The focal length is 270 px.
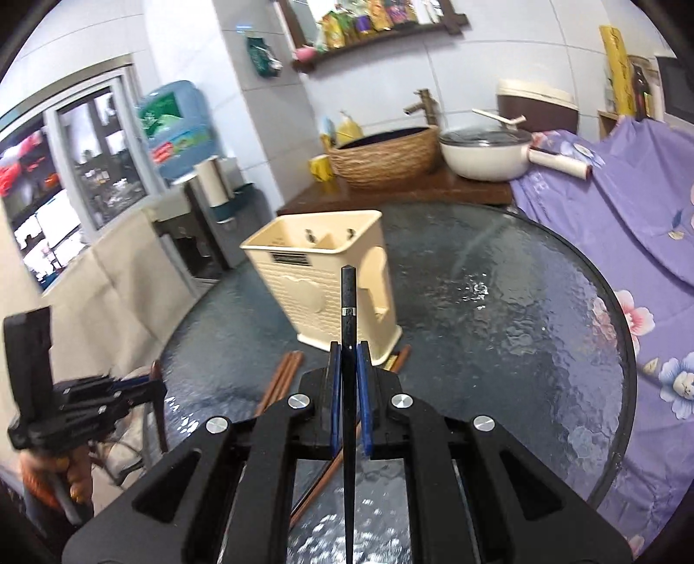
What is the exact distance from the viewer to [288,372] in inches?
12.33

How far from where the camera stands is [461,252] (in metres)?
0.419

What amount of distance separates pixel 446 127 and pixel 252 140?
2.521 ft

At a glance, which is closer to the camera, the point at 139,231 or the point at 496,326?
the point at 496,326

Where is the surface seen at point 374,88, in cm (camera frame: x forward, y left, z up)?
(91.4, -11.9, 81.3)

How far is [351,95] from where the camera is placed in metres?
0.972

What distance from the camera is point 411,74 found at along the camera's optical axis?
817mm

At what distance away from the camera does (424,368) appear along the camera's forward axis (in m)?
0.271

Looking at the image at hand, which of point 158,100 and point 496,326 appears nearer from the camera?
point 496,326

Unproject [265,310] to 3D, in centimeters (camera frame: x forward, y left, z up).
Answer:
(44.9, 14.1, -5.3)

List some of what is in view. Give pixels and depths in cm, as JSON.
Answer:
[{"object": "black chopstick", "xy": [348, 304], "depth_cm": 11.4}]

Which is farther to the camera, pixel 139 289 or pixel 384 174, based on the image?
pixel 139 289

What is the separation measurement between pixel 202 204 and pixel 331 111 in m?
0.711

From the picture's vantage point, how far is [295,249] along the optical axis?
0.744 ft

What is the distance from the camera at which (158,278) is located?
977 mm

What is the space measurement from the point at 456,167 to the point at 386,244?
369 millimetres

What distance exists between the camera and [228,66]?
669 millimetres

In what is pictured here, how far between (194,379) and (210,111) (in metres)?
1.027
